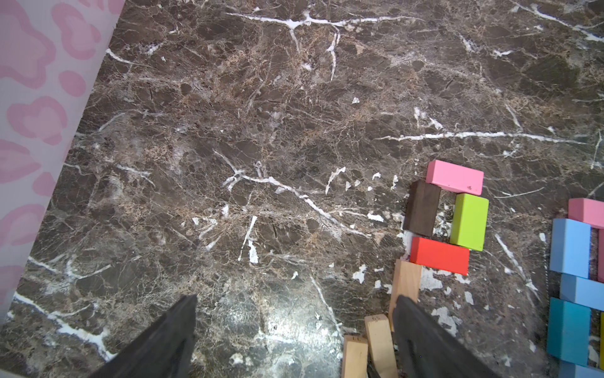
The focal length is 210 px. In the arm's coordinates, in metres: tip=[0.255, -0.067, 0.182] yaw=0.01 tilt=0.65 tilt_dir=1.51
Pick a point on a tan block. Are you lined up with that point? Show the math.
Tan block: pixel (355, 344)
Spot straight below the gripper: (289, 257)
Gap right in the picture ≈ 0.074 m
Gap up in the picture ≈ -0.087 m
Picture right, in the arm's axes = (cos(yaw), sin(yaw)) = (cos(0.01), sin(0.01)) = (1.000, 0.010)
Picture up, in the arm's axes = (-sin(yaw), cos(yaw)) = (-0.010, 1.000)
Move = gap right · picture right + gap up · picture up = 0.074 · (1.000, 0.010) + (-0.087) · (-0.010, 1.000) = (0.075, -0.086) m
Target = tip + move = (0.255, -0.067) + (0.075, -0.086) = (0.330, -0.153) m
Length of the move = √(0.075² + (-0.086)²) = 0.114 m
Lined up (within 0.02 m)? 0.114 ≥ 0.02, so no
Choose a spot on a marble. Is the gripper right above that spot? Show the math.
Marble: pixel (223, 194)
Spot straight below the gripper: (289, 257)
Gap right in the picture ≈ -0.086 m
Gap up in the picture ≈ 0.076 m
Picture right, in the arm's axes = (cos(yaw), sin(yaw)) = (cos(0.01), sin(0.01)) = (1.000, 0.010)
Picture up, in the arm's axes = (-sin(yaw), cos(yaw)) = (-0.010, 1.000)
Move = gap right · picture right + gap up · picture up = -0.086 · (1.000, 0.010) + 0.076 · (-0.010, 1.000) = (-0.087, 0.075) m
Target = tip + move = (0.255, -0.067) + (-0.087, 0.075) = (0.168, 0.008) m
Length of the move = √((-0.087)² + 0.075²) = 0.115 m
Lined up (within 0.02 m)? 0.115 ≥ 0.02, so no
